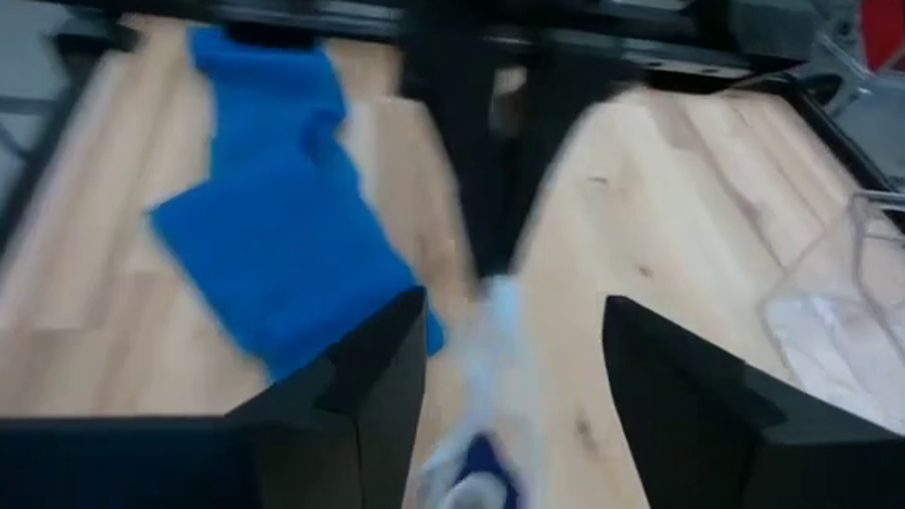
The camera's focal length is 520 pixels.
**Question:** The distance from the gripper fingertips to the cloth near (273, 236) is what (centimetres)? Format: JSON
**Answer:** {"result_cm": 25}

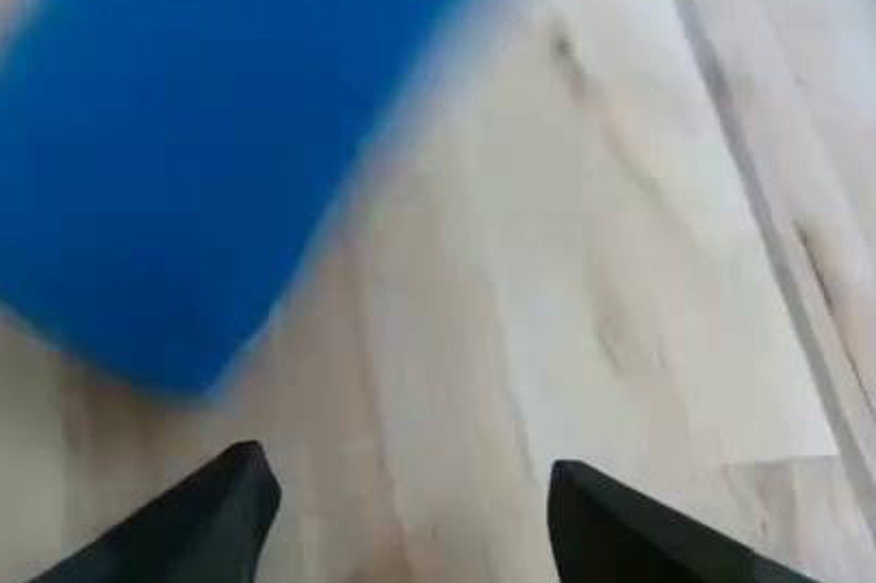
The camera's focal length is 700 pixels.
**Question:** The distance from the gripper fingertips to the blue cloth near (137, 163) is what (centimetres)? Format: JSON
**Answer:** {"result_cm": 6}

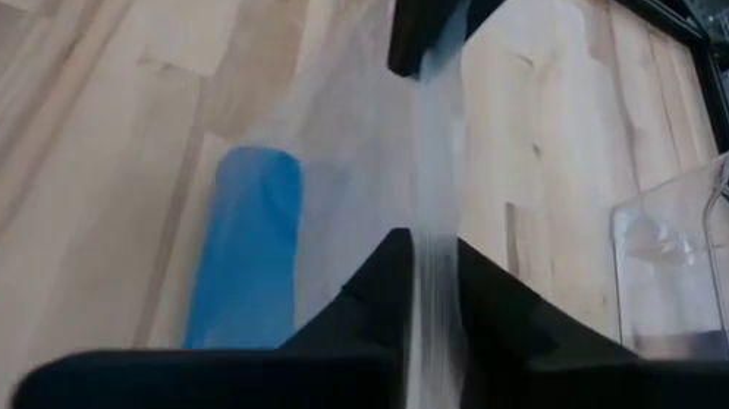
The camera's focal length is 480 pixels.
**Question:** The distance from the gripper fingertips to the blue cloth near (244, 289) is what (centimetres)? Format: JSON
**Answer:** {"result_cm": 16}

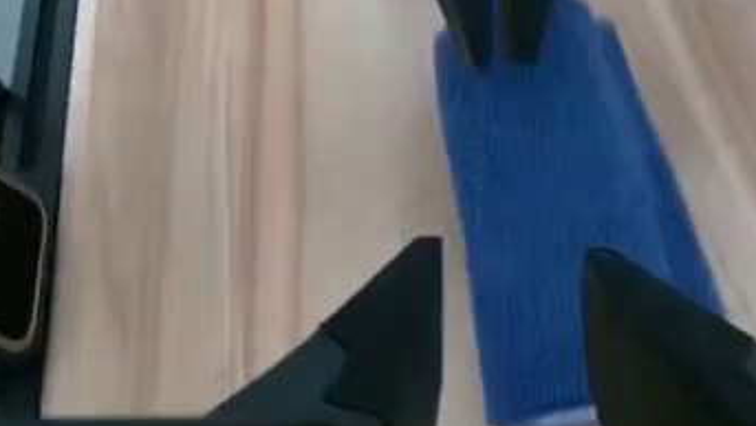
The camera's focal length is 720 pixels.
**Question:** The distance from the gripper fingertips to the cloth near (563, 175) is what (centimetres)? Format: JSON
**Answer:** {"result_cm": 5}

